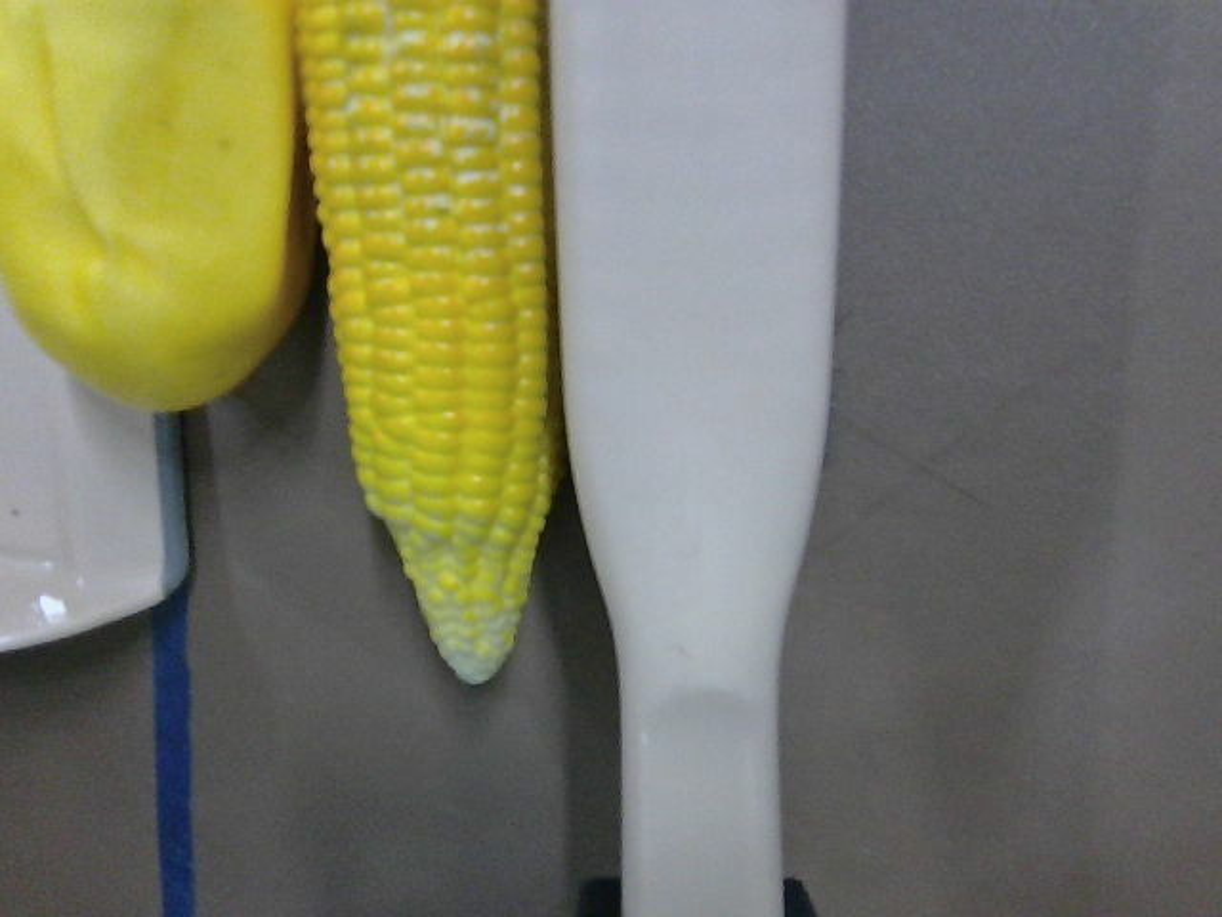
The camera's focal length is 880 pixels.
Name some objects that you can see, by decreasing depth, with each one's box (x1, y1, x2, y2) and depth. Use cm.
- white plate: [0, 288, 187, 651]; 19.7 cm
- yellow corn cob: [298, 0, 561, 684]; 13.5 cm

